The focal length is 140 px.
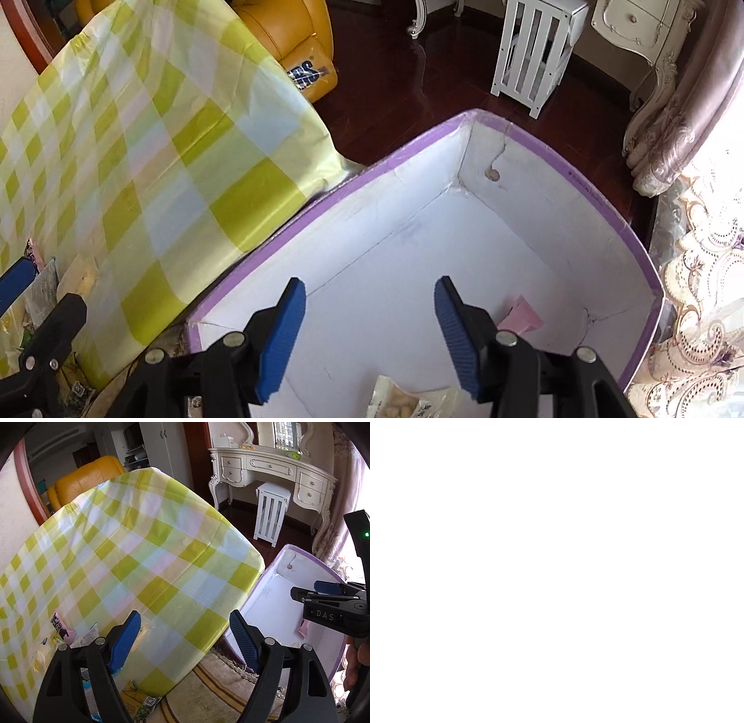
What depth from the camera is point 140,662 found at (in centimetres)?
16.6

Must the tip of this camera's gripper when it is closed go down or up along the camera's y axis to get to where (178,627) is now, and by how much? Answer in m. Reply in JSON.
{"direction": "down", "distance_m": 0.038}

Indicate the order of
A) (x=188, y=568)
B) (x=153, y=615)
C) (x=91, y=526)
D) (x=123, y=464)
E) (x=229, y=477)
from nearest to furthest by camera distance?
(x=153, y=615) < (x=188, y=568) < (x=91, y=526) < (x=229, y=477) < (x=123, y=464)

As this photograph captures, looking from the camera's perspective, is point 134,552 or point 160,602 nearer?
point 160,602

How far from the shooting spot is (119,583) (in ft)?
0.865

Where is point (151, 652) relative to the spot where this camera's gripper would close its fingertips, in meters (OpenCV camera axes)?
(-0.048, 0.071, 0.045)

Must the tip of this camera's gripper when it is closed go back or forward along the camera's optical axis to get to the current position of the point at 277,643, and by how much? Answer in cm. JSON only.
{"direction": "back", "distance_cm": 6.7}

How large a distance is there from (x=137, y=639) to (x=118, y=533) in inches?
11.65

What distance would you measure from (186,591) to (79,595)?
250 mm

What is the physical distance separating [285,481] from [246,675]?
1510 millimetres

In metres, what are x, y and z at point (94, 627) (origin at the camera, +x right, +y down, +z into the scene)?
(-0.140, 0.079, 0.175)

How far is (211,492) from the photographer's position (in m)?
1.283

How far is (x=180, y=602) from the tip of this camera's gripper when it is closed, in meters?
0.090

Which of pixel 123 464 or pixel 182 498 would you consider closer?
pixel 182 498

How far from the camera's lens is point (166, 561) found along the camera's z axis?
0.917 ft

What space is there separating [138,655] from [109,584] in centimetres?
16.1

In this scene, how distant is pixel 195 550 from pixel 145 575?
0.109 m

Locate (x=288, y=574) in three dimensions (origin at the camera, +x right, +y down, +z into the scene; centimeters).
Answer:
(31.1, -0.5, 35.0)

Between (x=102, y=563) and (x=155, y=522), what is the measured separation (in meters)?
0.167

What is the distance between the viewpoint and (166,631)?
0.193 meters

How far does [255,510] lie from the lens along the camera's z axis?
1498mm

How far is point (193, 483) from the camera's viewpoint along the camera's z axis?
1.581m

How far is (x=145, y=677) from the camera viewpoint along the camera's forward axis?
0.499 feet

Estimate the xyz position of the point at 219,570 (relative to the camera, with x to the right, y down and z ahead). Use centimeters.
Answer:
(6.0, -0.9, 24.6)

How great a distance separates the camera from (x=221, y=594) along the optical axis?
8.58 inches

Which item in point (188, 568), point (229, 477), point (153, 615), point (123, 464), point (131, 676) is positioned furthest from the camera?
point (123, 464)

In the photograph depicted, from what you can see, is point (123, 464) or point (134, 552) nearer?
point (134, 552)
